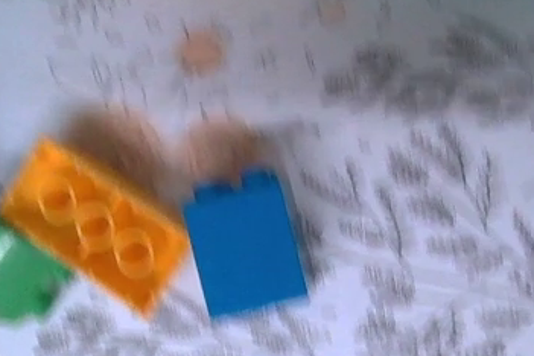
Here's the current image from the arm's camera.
Question: If x were measured rightward from the left edge, which of the orange-yellow brick at pixel (69,204) and the image centre would have the higher x, the object or the centre?
A: the centre
B: the object
Answer: A

Question: Turned upside down by a half turn, would the image show the orange-yellow brick at pixel (69,204) in its right half?
A: yes
B: no
Answer: A

